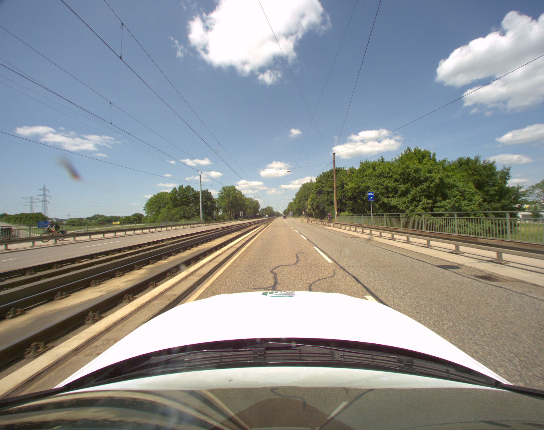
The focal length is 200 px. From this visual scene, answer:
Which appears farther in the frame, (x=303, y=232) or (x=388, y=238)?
(x=303, y=232)

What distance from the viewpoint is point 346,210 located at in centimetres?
3477

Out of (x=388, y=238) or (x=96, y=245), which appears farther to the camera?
(x=96, y=245)

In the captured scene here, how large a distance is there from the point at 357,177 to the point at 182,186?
152 feet

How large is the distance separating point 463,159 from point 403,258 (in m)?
43.5

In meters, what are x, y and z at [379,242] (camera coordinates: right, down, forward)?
(5.27, 1.44, 10.32)

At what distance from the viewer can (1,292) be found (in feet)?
12.7

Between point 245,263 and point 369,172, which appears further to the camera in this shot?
point 369,172

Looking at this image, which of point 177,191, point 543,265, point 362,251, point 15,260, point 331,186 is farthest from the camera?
point 177,191

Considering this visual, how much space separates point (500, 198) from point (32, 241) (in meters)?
56.9

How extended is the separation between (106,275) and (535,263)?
11051mm

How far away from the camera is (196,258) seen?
700cm

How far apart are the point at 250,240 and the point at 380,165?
74.6 ft

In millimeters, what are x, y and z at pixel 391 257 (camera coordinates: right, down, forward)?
(4010, 1478, 7058)

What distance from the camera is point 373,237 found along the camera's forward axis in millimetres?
12200

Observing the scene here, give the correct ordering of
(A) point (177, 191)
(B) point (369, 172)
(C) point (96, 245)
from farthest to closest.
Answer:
(A) point (177, 191) → (B) point (369, 172) → (C) point (96, 245)

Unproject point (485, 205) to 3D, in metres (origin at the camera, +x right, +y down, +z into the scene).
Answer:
(33.34, -1.30, 32.31)

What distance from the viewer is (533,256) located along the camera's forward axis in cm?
465

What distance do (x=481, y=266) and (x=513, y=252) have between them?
703 mm

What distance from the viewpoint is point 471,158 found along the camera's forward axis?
119 ft

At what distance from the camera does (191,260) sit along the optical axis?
6599 millimetres

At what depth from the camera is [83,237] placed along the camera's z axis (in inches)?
758

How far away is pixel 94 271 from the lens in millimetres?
5563
